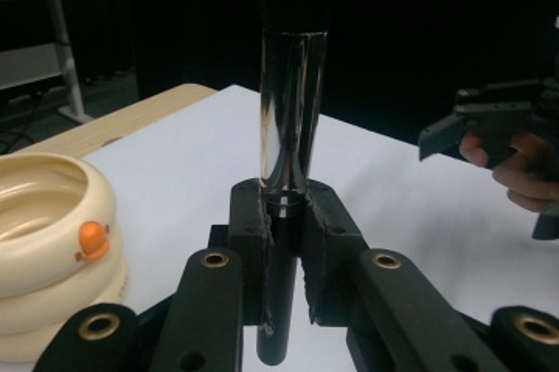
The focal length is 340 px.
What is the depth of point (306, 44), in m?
0.074
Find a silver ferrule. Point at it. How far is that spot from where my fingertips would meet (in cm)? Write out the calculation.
Where the fingertips would meet: pixel (278, 208), depth ≈ 11.4 cm
Silver ferrule: pixel (294, 50), depth ≈ 7.4 cm
Forward = object depth − fingertip depth = 7.4 − 11.4 = -4.0 cm
Right of the fingertips ≈ 0.0 cm
Down from the fingertips ≈ -3.8 cm
Straight-line distance = √(forward² + right² + down²) = √((-4.0)² + 0.0² + (-3.8)²) = 5.5 cm
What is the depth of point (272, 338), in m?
0.127
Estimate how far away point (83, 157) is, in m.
0.386
